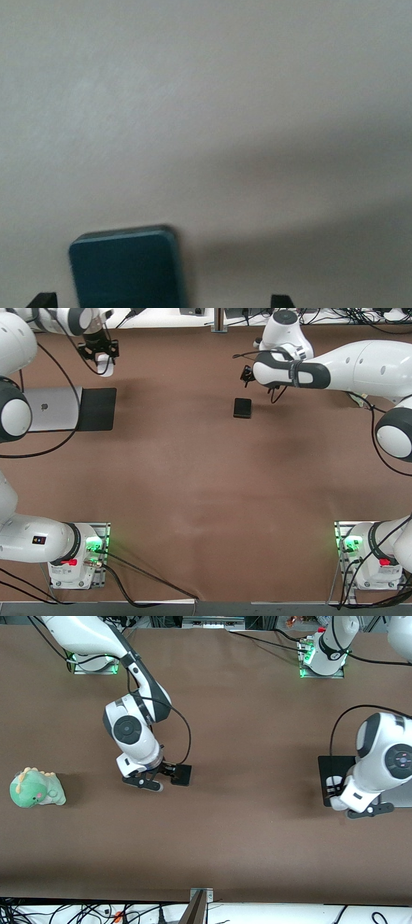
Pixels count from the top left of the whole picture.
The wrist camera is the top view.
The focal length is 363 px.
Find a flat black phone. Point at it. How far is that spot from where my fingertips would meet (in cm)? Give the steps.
Where the fingertips would meet: pixel (167, 303), depth: about 16.4 cm
Flat black phone: pixel (131, 290), depth: about 23.9 cm
Forward = object depth - fingertip depth = 23.9 - 16.4 = 7.5 cm
Right of the fingertips: about -2.9 cm
Down from the fingertips: about 1.9 cm
Straight-line distance = sqrt(forward^2 + right^2 + down^2) = sqrt(7.5^2 + (-2.9)^2 + 1.9^2) = 8.3 cm
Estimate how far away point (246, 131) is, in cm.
23.4
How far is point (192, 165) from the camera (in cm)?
24.0
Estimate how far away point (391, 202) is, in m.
0.23
